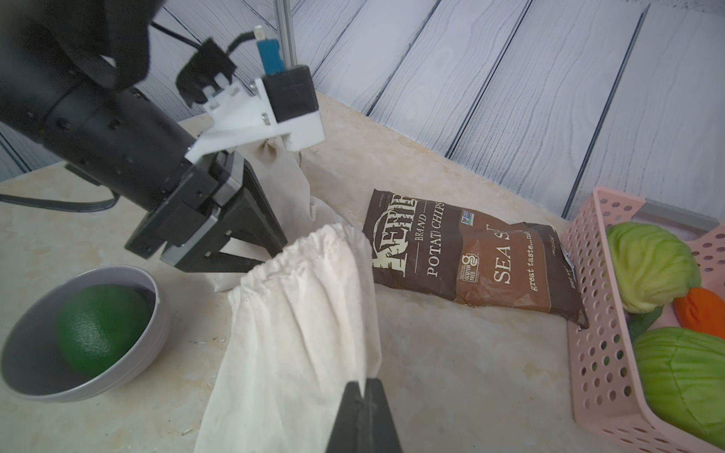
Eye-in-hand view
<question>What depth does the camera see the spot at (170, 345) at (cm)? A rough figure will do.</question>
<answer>27cm or so.</answer>
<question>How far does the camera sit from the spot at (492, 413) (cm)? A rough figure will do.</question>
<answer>Roughly 25cm.</answer>
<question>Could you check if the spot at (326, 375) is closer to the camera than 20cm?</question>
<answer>yes</answer>
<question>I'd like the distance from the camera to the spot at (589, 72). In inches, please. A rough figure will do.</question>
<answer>I'd estimate 18in.</answer>
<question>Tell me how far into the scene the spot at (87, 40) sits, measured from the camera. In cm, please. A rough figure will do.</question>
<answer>Around 12cm.</answer>
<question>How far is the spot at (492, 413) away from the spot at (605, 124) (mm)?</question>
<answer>They're about 478mm apart.</answer>
